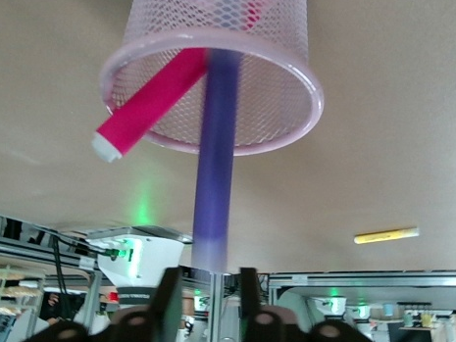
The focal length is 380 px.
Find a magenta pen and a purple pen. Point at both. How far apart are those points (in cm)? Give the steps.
Magenta pen: at (151, 104), depth ≈ 14.5 cm
Purple pen: at (216, 163), depth ≈ 14.3 cm
Offset across the image ≈ 3.3 cm
Depth offset = 14.5 - 14.3 = 0.2 cm
Distance = √(offset across the image² + depth offset²) = √(3.3² + 0.2²) = 3.3 cm
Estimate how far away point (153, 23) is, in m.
0.14
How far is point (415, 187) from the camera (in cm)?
49.9
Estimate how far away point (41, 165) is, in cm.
49.6
